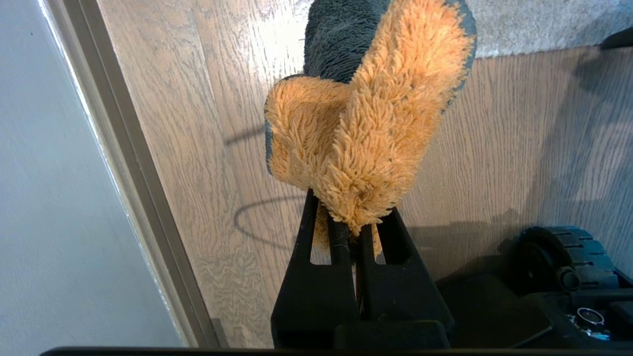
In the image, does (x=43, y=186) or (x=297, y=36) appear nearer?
(x=43, y=186)

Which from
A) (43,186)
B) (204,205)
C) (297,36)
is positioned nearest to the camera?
(43,186)

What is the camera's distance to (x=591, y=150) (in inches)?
19.70

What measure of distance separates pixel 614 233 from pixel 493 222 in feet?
0.71

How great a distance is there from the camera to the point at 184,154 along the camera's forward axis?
1.682 ft

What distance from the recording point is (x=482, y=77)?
45.9 centimetres

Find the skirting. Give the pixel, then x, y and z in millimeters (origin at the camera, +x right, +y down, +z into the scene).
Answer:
(134, 163), at (-268, -27, 474)

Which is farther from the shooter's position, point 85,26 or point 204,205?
point 204,205

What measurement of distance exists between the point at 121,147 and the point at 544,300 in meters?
0.58

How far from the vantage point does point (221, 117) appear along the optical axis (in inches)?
19.22

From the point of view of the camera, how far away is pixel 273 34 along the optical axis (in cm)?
43.9

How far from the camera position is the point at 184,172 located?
0.53m

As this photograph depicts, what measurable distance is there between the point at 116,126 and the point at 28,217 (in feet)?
0.51

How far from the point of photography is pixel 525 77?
45.7cm

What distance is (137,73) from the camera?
1.508 feet

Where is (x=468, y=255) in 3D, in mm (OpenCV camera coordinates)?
(276, 135, 588)

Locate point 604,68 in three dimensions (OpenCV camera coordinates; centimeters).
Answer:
(40.0, -15.8, 45.0)

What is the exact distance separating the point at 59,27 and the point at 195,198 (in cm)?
28.5
